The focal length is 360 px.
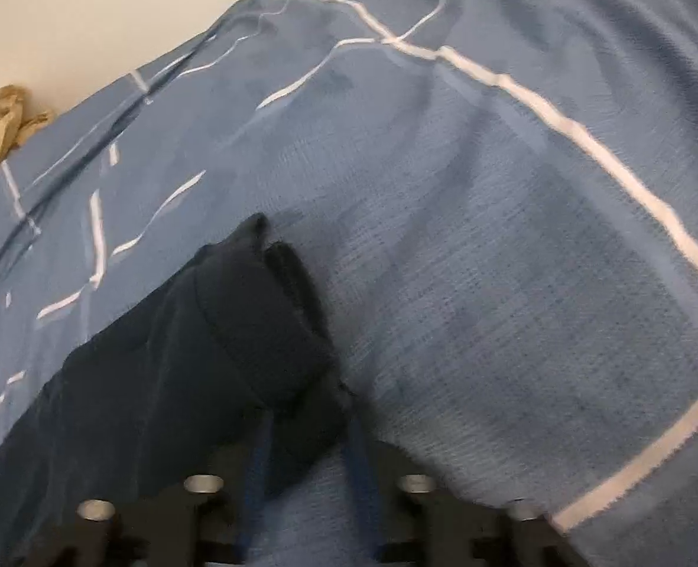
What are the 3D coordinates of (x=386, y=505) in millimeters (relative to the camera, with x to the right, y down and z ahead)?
(10, 49, 70)

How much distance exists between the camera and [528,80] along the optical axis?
136 mm

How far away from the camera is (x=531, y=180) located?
0.114 m

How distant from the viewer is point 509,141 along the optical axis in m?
0.125

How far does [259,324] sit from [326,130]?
0.128 m

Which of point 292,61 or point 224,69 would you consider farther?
point 224,69

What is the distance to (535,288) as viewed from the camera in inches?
3.88

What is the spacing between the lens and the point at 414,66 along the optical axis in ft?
0.654

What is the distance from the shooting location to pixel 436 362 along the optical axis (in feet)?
0.338

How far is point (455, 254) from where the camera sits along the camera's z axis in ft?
0.384

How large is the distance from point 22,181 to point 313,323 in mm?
756

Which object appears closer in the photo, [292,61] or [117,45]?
[292,61]

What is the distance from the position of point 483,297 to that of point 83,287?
328mm

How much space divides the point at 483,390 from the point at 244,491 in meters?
0.067

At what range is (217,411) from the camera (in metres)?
0.107

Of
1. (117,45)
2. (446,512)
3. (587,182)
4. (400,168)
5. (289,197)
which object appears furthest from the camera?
(117,45)

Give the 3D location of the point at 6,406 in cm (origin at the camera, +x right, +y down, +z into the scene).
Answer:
(-38.8, 13.2, 25.9)

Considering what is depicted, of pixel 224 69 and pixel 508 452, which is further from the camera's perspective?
pixel 224 69

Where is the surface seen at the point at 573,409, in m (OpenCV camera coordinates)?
(0.059, 0.031, 0.078)

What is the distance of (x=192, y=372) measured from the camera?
10.9 cm

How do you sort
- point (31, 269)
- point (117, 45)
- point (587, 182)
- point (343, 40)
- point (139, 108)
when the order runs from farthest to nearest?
1. point (117, 45)
2. point (139, 108)
3. point (31, 269)
4. point (343, 40)
5. point (587, 182)

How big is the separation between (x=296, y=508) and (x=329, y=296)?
0.076 m

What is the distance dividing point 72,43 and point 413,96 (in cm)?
96.4
